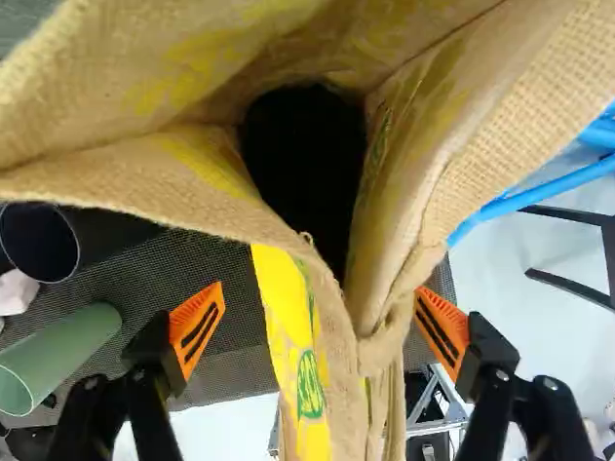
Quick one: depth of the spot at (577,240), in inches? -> 39.2 inches
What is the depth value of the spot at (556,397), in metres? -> 0.086 metres
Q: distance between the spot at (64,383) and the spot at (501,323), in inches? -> 63.3 inches
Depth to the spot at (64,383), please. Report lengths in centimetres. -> 48.3 centimetres
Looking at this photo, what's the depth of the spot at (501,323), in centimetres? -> 110.0 centimetres
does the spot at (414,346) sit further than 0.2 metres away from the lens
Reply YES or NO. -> YES
